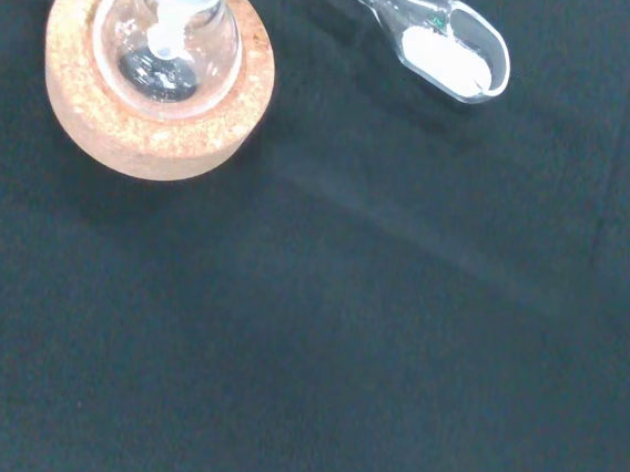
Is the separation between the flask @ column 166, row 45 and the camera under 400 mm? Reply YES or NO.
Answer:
YES.
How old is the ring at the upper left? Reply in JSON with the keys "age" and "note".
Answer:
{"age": null, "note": "The photo can't show how old the ring is."}
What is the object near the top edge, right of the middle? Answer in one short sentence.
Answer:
It is a clear, see-through container, like a scoop or weighing boat, with something white in it.
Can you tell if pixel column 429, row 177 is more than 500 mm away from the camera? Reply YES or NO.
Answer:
NO.
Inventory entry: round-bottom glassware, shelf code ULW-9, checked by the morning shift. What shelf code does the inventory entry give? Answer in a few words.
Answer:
Shelf code ULW-9
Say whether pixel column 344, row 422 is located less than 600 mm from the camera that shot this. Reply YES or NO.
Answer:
YES.
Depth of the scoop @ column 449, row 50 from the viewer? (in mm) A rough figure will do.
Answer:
314
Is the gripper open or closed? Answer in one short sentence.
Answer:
I can't tell, because no gripper fingers can be made out in the photo.
